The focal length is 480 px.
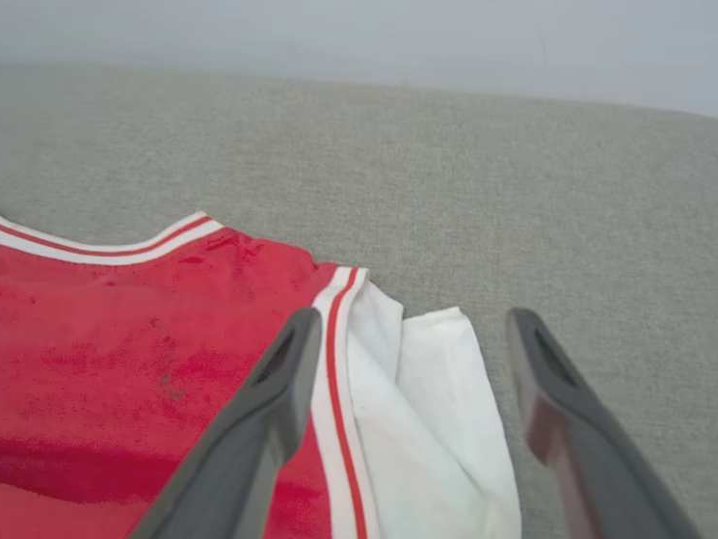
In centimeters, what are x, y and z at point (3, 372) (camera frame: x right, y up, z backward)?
(-14.9, -4.4, -20.7)

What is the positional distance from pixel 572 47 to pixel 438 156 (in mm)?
273

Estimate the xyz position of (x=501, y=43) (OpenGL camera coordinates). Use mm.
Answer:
(146, 231, -478)

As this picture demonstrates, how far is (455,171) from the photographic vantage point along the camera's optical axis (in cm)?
30.0

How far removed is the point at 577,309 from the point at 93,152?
31.3cm

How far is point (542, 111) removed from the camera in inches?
13.95

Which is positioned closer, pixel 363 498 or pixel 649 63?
pixel 363 498

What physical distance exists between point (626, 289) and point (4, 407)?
0.293 metres

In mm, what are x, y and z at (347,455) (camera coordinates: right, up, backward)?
(-5, -72, -179)

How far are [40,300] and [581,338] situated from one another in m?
0.257

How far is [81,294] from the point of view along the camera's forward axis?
0.228 meters

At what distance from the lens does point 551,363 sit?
0.288 feet

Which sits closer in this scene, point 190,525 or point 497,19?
point 190,525

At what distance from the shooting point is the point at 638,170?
301 mm

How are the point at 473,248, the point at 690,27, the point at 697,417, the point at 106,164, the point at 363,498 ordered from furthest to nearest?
the point at 690,27, the point at 106,164, the point at 473,248, the point at 697,417, the point at 363,498

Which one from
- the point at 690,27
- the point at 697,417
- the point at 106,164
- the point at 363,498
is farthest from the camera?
the point at 690,27

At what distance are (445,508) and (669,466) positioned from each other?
102 mm

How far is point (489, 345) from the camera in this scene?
0.221 m

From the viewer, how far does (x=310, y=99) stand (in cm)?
36.7

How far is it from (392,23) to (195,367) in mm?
418

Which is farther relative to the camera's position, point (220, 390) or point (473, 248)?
point (473, 248)

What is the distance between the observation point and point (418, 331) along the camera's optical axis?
0.733 ft

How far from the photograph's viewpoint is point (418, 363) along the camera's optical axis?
213mm
